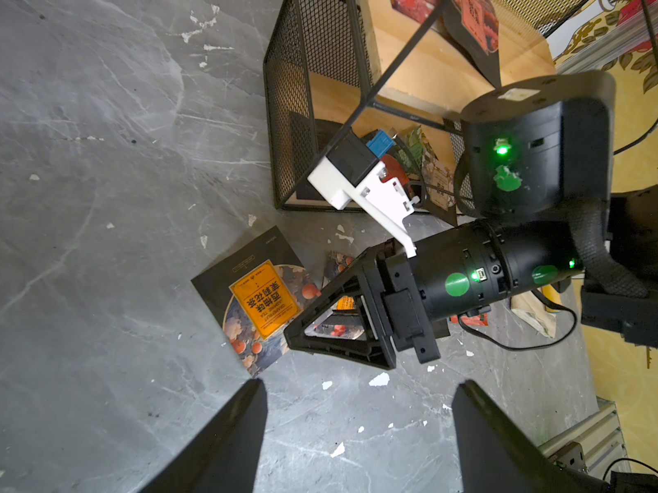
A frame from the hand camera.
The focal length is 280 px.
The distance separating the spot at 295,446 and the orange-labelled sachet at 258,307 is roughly 4.6 inches.
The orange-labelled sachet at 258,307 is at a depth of 9.8 inches.
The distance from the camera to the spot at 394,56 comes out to 5.9 inches.
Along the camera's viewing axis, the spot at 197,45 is 10.9 inches out.
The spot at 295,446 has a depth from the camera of 9.7 inches.
